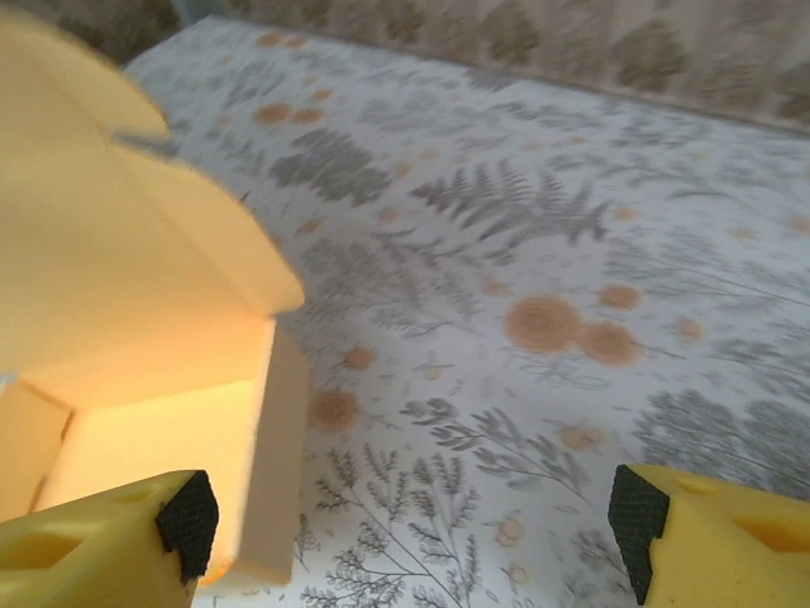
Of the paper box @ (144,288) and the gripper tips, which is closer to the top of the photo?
The paper box @ (144,288)
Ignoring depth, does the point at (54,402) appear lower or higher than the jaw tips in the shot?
Higher
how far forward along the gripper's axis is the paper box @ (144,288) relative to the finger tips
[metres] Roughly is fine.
0.11 m
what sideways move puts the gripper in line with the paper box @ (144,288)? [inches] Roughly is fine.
Left: 4 in
